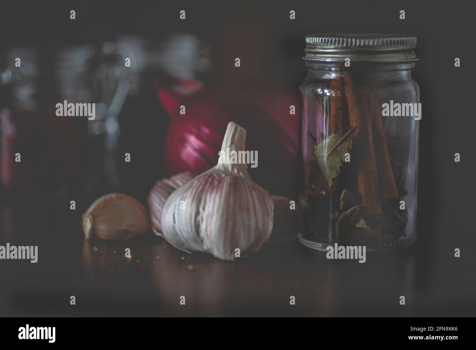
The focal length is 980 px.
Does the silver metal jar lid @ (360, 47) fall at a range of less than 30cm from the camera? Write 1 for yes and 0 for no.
0
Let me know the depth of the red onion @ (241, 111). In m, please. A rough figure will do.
About 0.54m from the camera.
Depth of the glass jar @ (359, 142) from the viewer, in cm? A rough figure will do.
Depth: 49cm.
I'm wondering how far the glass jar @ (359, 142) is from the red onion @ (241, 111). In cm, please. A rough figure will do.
Best guess: 8cm.
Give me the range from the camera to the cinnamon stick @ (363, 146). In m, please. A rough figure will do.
I'd estimate 0.49m.
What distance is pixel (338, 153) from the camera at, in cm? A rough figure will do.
Somewhere near 49cm.
